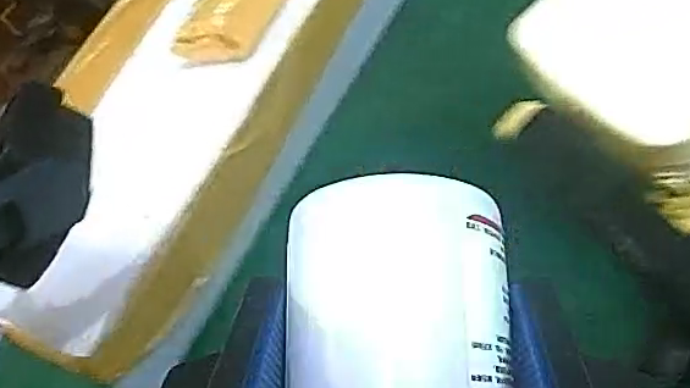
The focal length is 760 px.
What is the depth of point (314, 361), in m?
0.097
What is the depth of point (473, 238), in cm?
10.9
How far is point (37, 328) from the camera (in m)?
0.312
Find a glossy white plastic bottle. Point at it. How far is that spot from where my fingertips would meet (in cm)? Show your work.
Where the fingertips would meet: at (392, 317), depth ≈ 12.9 cm
Glossy white plastic bottle: at (399, 308), depth ≈ 9.7 cm
Forward = object depth − fingertip depth = 9.7 − 12.9 = -3.2 cm
Right of the fingertips ≈ 0.1 cm
Down from the fingertips ≈ -1.1 cm
Distance = √(forward² + right² + down²) = √((-3.2)² + 0.1² + (-1.1)²) = 3.4 cm
